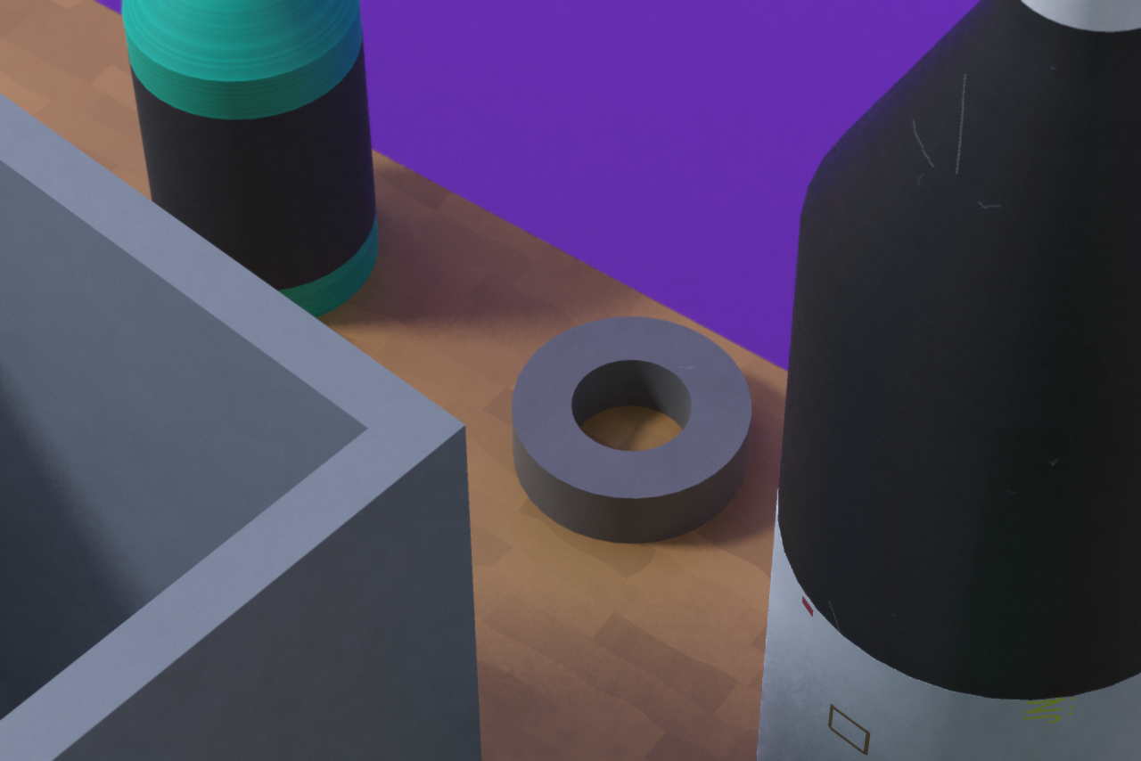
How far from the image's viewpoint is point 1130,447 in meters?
0.48

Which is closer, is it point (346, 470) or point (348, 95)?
point (346, 470)

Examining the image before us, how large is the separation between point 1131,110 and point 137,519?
23.6cm

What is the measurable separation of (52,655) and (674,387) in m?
0.19

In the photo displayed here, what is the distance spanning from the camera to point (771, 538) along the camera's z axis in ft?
2.48

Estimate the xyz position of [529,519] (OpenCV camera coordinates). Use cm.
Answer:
(-1.1, 3.7, 76.2)

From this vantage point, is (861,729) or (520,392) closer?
(861,729)

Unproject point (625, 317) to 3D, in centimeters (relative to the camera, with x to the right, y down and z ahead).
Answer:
(1.5, -1.7, 78.4)

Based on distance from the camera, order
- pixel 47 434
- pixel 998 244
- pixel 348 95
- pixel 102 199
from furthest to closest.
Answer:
1. pixel 348 95
2. pixel 47 434
3. pixel 102 199
4. pixel 998 244

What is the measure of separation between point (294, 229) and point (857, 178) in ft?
1.03

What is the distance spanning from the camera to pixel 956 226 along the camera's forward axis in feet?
1.55

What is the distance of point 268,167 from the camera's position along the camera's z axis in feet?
2.50

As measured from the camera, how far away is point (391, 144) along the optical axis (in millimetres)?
1345

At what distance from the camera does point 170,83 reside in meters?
0.74

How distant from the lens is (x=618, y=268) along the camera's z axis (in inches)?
50.97

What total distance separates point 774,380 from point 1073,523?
301mm

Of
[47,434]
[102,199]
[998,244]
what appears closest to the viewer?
[998,244]

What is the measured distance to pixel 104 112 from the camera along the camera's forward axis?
0.86 meters

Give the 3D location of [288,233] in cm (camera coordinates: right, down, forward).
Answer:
(-7.7, -4.0, 78.1)

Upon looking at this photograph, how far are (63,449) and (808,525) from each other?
0.16 metres

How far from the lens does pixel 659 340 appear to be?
2.553 ft

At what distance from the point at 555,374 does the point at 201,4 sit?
0.446ft
